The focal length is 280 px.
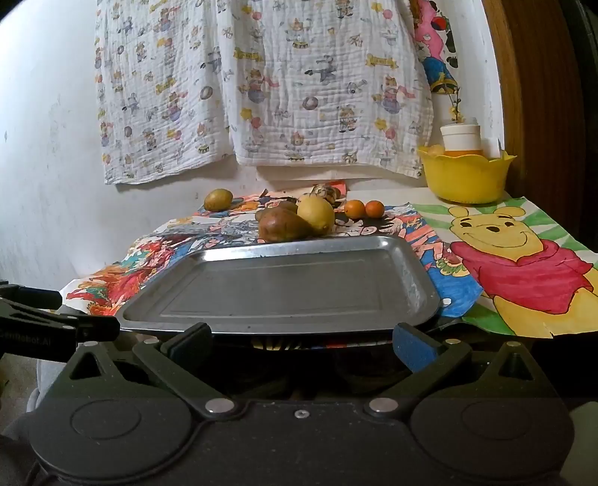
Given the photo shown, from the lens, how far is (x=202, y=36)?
20.16 inches

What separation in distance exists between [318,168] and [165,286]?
0.457 meters

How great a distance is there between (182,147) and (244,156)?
22.5 centimetres

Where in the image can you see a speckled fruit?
(325, 192)

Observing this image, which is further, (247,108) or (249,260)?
(247,108)

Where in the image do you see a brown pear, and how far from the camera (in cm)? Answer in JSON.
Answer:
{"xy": [283, 226], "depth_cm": 38.0}

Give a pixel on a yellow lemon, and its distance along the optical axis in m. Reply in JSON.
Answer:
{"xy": [318, 215], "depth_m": 0.402}

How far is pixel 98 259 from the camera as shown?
96.0cm

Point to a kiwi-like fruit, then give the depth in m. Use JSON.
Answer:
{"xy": [218, 199], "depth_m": 0.630}

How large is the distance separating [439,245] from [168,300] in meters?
0.318

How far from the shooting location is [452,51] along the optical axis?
1.486 ft

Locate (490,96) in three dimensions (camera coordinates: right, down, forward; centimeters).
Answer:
(45.3, -38.7, 47.4)

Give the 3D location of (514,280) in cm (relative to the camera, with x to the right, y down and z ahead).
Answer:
(22.7, 2.4, 23.6)

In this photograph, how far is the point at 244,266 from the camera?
1.169ft

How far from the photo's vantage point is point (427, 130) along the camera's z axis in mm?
540

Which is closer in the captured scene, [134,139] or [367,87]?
[367,87]

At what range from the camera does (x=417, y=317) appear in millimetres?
181

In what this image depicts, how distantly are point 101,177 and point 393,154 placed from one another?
0.945 meters

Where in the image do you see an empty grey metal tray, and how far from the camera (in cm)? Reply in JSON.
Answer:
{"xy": [283, 283], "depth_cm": 30.0}

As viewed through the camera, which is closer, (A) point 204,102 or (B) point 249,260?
(B) point 249,260

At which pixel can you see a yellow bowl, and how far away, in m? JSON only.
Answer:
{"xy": [465, 175], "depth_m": 0.419}

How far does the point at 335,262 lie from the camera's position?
33.0cm

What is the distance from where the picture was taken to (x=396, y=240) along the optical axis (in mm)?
331
